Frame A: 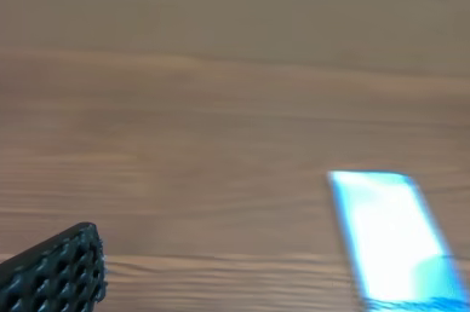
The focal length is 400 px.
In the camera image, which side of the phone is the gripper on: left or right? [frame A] left
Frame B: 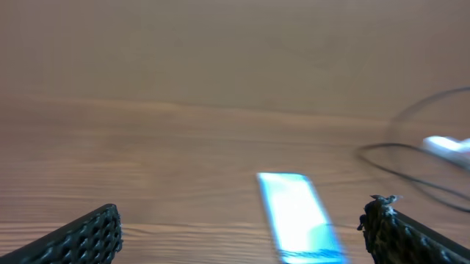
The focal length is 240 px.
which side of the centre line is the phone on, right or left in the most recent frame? right
